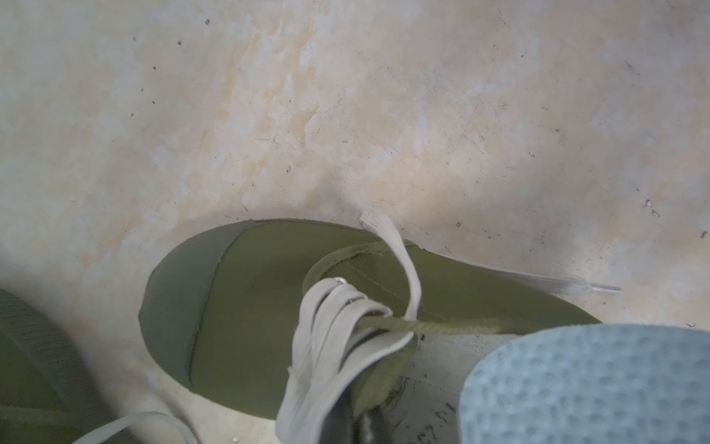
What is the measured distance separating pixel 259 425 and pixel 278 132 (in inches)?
7.02

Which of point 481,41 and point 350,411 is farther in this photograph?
point 481,41

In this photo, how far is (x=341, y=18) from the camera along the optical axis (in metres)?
0.185

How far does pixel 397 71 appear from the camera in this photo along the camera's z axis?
0.598 ft

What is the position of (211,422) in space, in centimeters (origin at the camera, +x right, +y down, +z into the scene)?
(-9.5, 12.4, 17.5)

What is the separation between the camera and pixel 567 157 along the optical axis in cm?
17.7

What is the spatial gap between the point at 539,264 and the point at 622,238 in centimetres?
5.1

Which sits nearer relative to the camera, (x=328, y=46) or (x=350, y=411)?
(x=350, y=411)

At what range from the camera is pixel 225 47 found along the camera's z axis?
0.186 m

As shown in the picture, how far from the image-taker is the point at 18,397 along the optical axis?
0.142m

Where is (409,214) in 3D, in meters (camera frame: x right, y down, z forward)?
(0.034, -0.004, 0.178)

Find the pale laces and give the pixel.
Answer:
(326,329)

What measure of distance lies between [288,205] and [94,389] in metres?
0.176

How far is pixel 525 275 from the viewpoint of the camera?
0.566ft

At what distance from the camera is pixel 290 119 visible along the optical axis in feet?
0.599

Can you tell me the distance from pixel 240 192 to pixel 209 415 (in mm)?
138

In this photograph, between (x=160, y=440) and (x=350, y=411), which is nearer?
(x=350, y=411)

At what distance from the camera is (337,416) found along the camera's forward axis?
6.8cm
